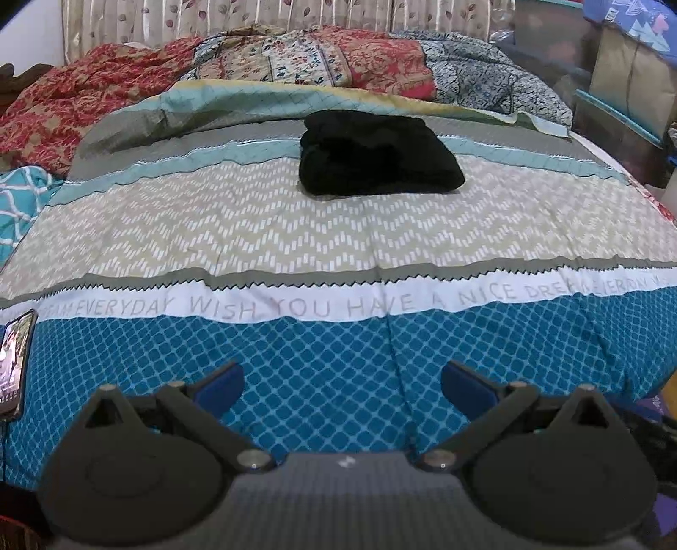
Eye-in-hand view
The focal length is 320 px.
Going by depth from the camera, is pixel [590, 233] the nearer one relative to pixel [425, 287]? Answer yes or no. No.
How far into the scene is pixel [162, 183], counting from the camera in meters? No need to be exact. About 0.45 m from the camera.
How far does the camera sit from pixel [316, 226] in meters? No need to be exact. Its depth is about 0.37 m.
